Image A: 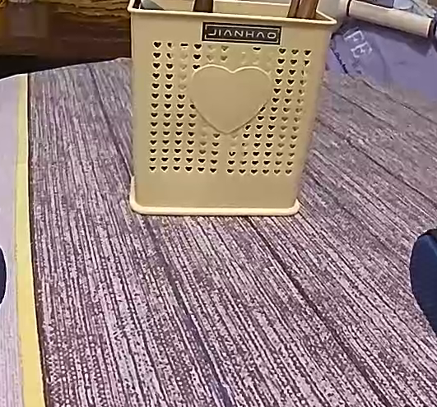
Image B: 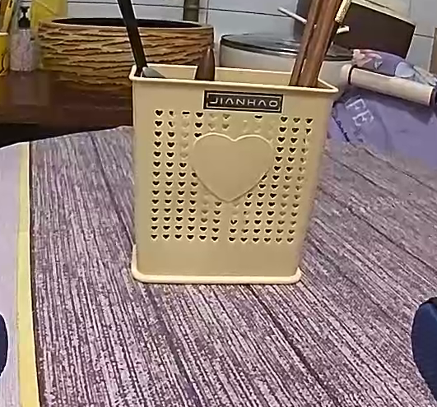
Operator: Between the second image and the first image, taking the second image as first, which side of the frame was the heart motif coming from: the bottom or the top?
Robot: the bottom
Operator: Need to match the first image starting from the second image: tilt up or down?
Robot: down
